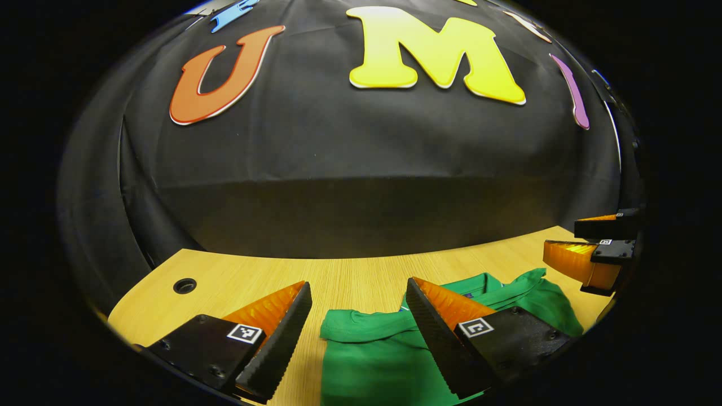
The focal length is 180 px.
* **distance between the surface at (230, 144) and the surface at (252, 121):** 58 millimetres.
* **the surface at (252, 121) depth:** 226 millimetres.
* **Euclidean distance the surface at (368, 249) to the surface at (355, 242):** 32 millimetres.
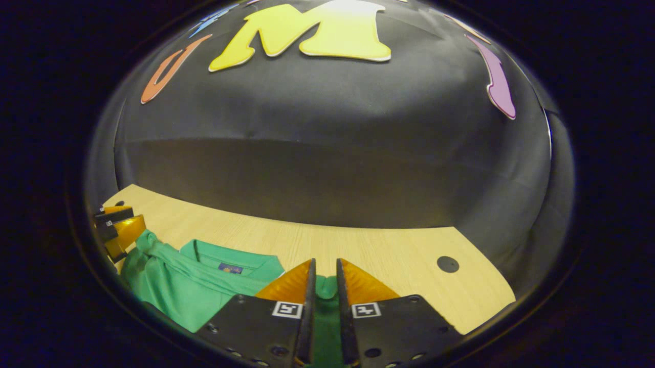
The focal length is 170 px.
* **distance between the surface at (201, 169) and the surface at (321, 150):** 234 millimetres.
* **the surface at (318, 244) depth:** 269 millimetres.
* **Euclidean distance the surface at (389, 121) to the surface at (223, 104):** 263 millimetres.
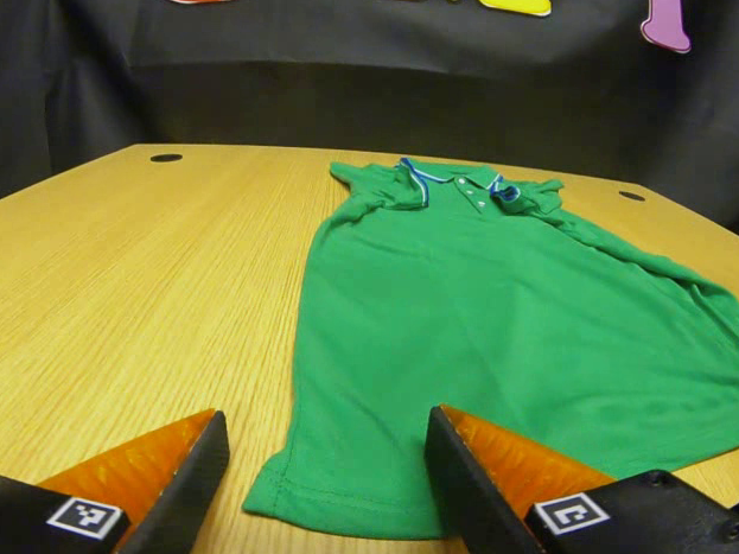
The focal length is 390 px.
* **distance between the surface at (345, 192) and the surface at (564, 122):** 508 millimetres.
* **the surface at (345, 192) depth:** 432 millimetres.
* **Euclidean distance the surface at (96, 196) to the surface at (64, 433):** 359 millimetres.
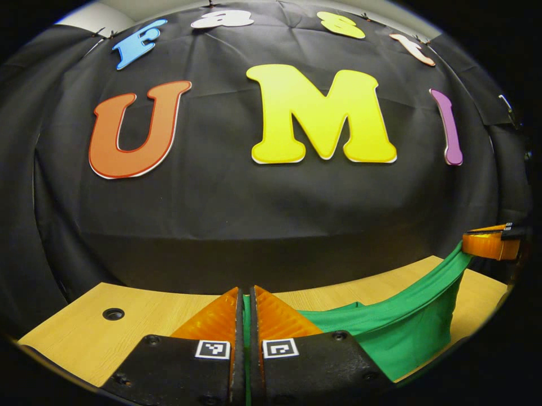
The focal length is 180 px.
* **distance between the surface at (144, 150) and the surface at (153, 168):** 57 millimetres.
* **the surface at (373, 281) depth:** 417 millimetres.
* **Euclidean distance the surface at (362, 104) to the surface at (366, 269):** 475 millimetres.
